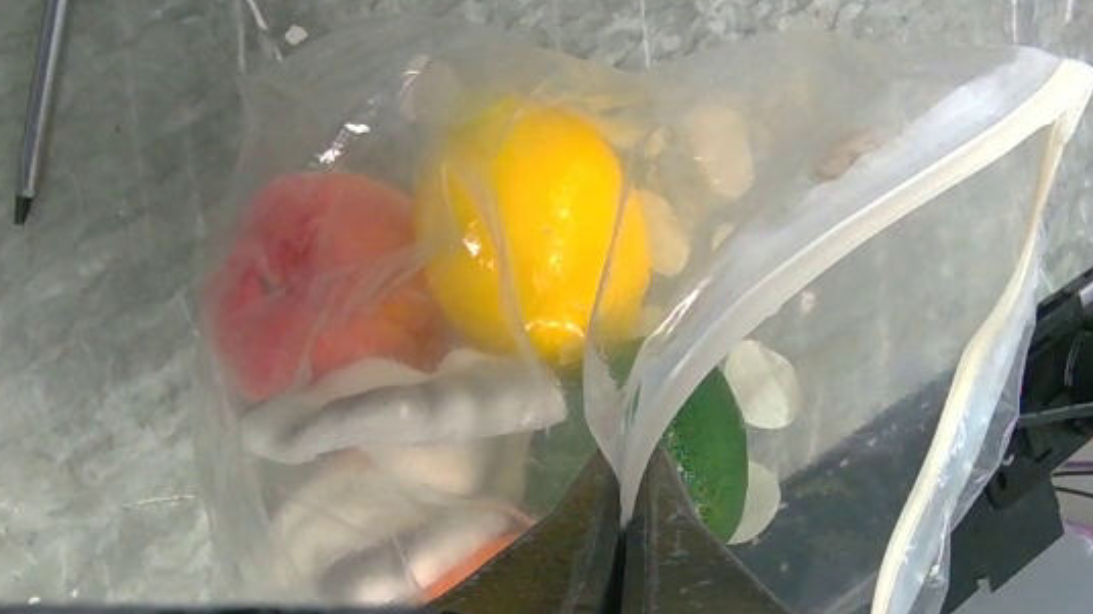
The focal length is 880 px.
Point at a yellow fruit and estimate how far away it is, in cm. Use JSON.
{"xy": [516, 198], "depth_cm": 24.0}
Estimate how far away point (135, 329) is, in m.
0.292
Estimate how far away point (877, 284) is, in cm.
44.3
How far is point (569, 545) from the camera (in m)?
0.097
